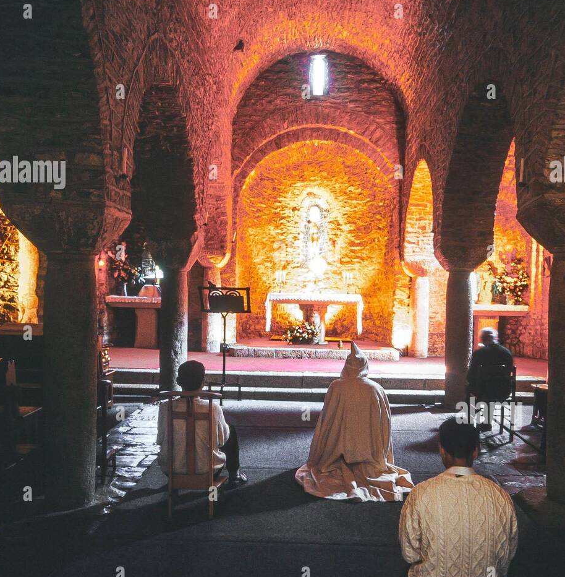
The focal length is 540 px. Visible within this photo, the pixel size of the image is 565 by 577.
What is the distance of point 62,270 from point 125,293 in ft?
33.2

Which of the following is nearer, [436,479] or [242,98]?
[436,479]

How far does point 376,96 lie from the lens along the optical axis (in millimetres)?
13581

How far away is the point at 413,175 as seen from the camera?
11882mm

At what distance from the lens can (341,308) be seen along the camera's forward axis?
15.7 metres

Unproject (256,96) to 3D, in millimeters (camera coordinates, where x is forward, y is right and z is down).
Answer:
(13861, -661, -4912)

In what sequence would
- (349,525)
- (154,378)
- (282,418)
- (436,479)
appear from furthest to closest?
(154,378) > (282,418) > (349,525) > (436,479)

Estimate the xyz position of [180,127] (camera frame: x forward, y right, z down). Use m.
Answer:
(8.33, -1.56, -2.47)

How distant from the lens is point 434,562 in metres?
2.73

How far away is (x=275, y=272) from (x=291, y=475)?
10817 mm

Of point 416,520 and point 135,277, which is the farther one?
point 135,277

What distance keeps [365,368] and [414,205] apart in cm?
780

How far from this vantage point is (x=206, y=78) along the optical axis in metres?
9.63

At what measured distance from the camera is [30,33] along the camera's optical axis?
15.0 feet

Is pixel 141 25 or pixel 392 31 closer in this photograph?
pixel 141 25

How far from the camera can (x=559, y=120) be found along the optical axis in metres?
4.66

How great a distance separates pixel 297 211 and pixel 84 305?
11.8 m

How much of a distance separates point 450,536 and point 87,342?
356 centimetres

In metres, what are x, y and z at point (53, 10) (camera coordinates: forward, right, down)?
(4.48, -1.86, -2.27)

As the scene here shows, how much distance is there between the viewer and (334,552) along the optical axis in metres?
4.06

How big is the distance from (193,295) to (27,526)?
9237 mm

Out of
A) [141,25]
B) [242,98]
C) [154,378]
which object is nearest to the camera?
[141,25]

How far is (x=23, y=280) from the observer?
11433mm
